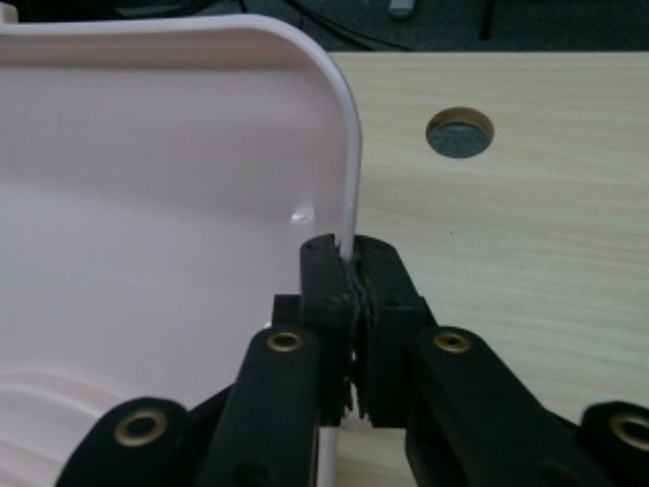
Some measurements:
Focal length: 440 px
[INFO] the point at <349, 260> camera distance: 4 inches
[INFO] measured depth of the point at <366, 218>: 13 inches
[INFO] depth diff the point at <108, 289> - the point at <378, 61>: -8 inches
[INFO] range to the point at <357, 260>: 4 inches
